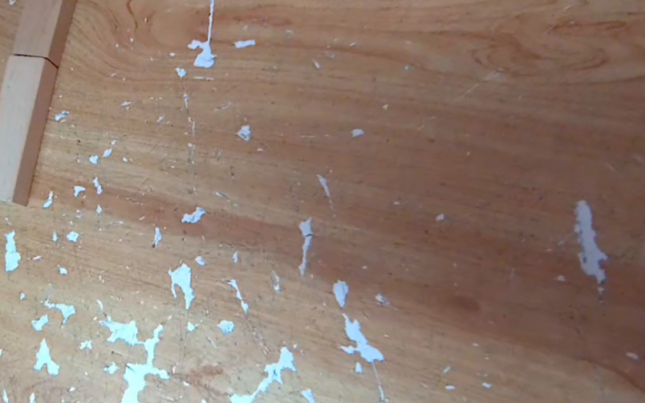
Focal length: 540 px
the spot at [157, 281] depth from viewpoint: 25.0 centimeters
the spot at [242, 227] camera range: 25.4 centimeters
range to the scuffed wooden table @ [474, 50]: 26.5 centimeters
